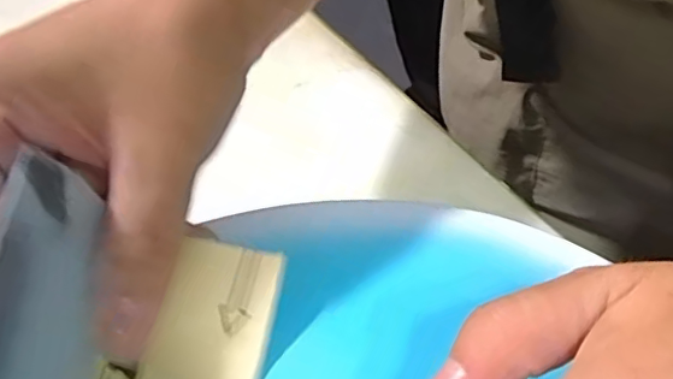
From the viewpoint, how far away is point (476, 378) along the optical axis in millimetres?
141

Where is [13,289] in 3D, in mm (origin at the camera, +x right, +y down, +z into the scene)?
(-69, 22, 155)

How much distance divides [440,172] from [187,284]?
0.139 m

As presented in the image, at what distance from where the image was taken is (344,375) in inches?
7.05

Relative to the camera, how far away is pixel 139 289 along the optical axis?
0.589ft

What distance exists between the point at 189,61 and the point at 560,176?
1.013 ft

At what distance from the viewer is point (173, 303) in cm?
18.7

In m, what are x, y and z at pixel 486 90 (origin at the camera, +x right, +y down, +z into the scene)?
(0.099, -0.065, 0.431)

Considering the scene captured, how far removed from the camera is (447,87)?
18.45 inches

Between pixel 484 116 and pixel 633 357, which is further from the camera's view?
pixel 484 116

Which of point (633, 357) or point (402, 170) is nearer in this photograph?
point (633, 357)

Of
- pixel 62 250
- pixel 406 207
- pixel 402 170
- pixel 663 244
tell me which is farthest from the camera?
pixel 663 244

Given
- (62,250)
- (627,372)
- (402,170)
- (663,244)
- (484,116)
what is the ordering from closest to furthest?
1. (627,372)
2. (62,250)
3. (402,170)
4. (663,244)
5. (484,116)

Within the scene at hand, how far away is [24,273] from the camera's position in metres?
0.158

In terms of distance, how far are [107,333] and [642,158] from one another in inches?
12.11

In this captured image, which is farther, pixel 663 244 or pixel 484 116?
pixel 484 116

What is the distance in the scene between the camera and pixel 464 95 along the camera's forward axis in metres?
0.452

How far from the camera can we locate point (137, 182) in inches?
6.99

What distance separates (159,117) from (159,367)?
65 millimetres

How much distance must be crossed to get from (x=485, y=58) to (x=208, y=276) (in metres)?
0.301

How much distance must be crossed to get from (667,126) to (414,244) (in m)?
0.199

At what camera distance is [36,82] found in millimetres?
176

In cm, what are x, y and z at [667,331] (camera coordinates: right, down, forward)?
(7.0, 3.0, 13.4)
